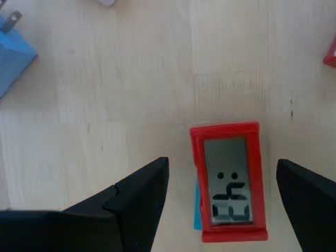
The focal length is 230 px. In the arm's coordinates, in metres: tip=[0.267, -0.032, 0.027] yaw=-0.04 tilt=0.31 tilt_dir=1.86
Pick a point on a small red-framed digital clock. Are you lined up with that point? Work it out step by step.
Small red-framed digital clock: pixel (228, 181)
Going straight down, the gripper lands at: (221, 164)
Offset right in the picture ≈ 0.003 m
Offset up in the picture ≈ -0.008 m
Picture right, in the arm's axes = (cos(yaw), sin(yaw)) = (cos(-0.04), sin(-0.04)) = (0.999, -0.040)
Picture up, in the arm's axes = (-sin(yaw), cos(yaw)) = (0.040, 0.999)
Move = offset right × picture right + offset up × picture up = 0.003 × (0.999, -0.040) + (-0.008) × (0.040, 0.999) = (0.003, -0.008) m
New position = tip + move = (0.267, -0.032) + (0.003, -0.008) = (0.270, -0.040) m
Length of the move = √(0.003² + (-0.008)²) = 0.009 m
Lined up (within 0.02 m)? 0.009 < 0.02, so yes
